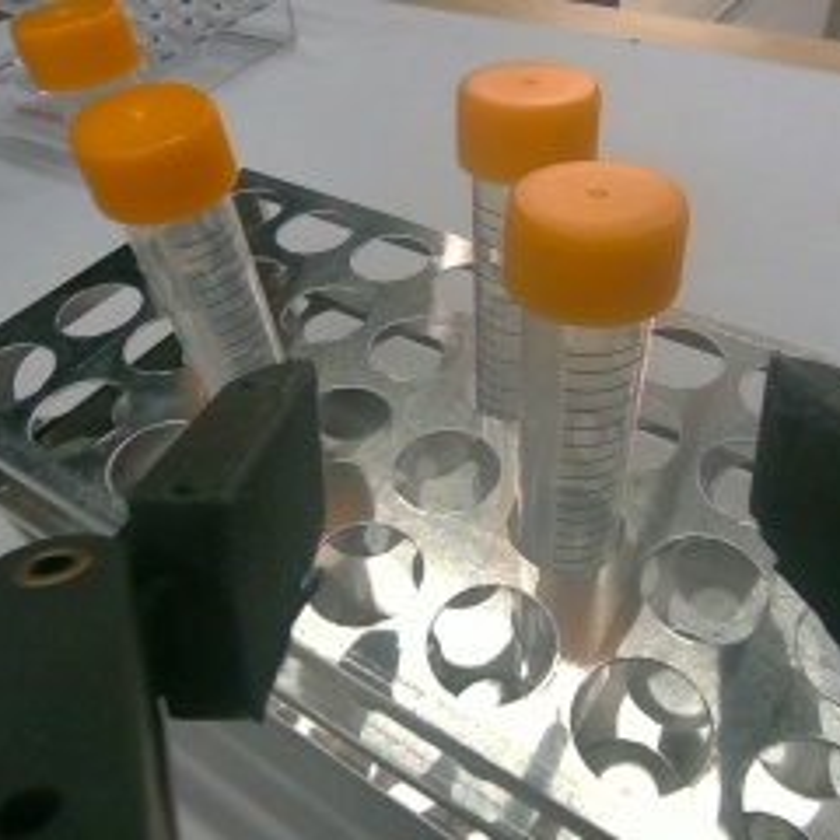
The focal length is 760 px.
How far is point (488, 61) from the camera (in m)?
0.428
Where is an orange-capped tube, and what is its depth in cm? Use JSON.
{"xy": [596, 215], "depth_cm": 8.1}
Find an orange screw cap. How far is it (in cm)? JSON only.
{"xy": [148, 141], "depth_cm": 10.1}
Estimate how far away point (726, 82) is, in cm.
39.7
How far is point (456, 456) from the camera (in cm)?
13.9
